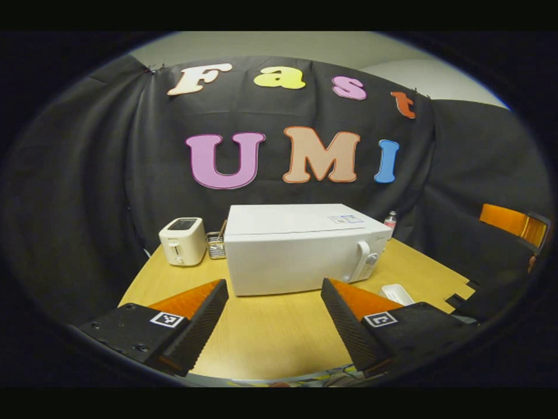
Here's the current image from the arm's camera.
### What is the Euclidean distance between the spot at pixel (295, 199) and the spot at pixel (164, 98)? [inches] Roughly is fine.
33

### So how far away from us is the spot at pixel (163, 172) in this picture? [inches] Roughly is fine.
27

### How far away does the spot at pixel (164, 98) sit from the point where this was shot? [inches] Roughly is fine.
23

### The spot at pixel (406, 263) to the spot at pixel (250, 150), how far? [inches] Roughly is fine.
32

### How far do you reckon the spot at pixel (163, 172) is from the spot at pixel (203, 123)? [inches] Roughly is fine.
12

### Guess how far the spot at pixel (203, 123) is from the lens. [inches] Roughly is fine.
26

